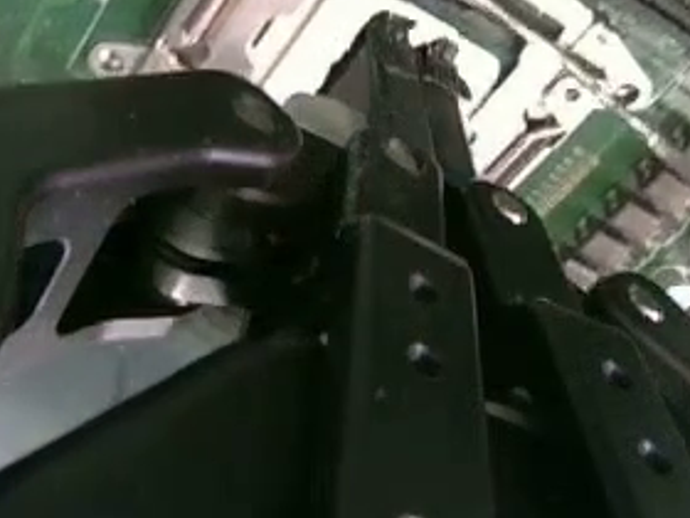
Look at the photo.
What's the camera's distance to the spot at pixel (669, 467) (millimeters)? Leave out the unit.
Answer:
86
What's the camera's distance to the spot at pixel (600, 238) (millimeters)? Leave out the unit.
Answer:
224
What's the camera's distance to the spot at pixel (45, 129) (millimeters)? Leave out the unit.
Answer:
89
